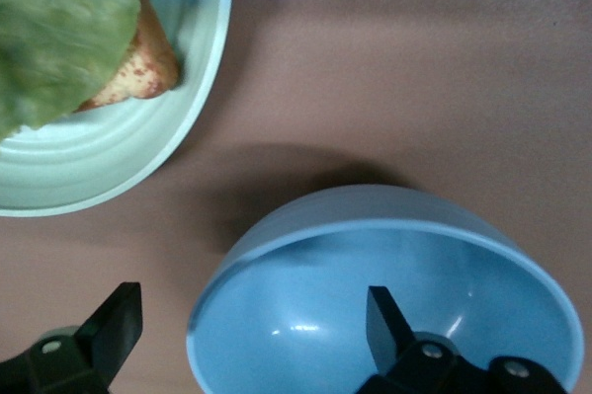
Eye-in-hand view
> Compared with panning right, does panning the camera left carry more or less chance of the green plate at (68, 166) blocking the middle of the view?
More
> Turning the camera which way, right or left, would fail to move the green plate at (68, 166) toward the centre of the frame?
Right
